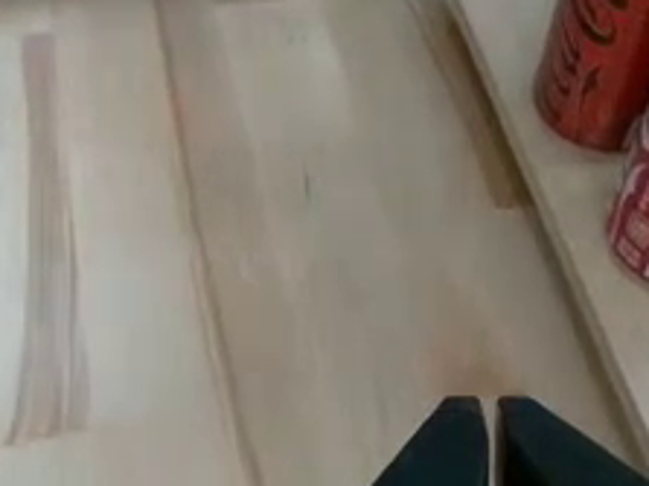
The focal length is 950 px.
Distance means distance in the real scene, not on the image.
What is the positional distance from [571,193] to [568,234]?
2.2 cm

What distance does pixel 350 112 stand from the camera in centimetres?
49.6

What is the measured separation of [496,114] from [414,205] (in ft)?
0.260

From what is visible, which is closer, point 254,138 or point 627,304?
point 627,304

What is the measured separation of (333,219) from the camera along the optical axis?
452mm

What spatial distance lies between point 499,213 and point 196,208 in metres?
0.145

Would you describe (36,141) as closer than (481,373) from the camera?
No

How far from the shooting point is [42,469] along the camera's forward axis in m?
0.370

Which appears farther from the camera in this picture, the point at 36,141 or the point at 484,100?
the point at 484,100

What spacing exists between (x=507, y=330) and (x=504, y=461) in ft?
1.100

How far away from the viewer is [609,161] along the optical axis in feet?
1.365

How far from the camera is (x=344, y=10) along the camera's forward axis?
0.547 m

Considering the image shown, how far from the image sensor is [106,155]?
0.469 metres

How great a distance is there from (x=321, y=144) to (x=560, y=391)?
0.569 ft

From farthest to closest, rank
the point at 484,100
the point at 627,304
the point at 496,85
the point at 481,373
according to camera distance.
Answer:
the point at 484,100 > the point at 496,85 > the point at 481,373 > the point at 627,304

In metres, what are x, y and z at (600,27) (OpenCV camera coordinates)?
(0.112, -0.087, 0.376)

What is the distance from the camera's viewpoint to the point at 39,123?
18.92 inches

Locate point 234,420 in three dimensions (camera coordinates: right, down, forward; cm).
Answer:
(-3.5, 7.2, 38.6)

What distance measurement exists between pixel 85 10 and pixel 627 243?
322mm

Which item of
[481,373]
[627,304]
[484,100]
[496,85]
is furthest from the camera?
[484,100]

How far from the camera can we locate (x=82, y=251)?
434 millimetres

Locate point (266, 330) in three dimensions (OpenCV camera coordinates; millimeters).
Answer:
(-24, 38, 413)

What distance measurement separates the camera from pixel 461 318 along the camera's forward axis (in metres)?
0.421
